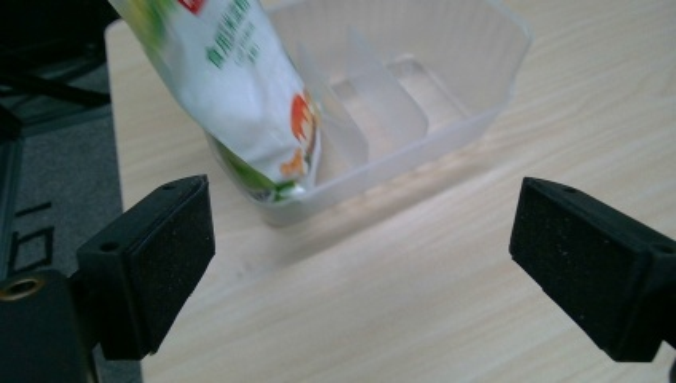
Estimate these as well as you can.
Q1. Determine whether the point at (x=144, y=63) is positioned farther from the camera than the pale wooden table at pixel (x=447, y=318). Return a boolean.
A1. True

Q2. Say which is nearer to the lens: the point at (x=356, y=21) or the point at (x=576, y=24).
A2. The point at (x=356, y=21).

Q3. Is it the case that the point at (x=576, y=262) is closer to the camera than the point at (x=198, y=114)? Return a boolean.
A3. True

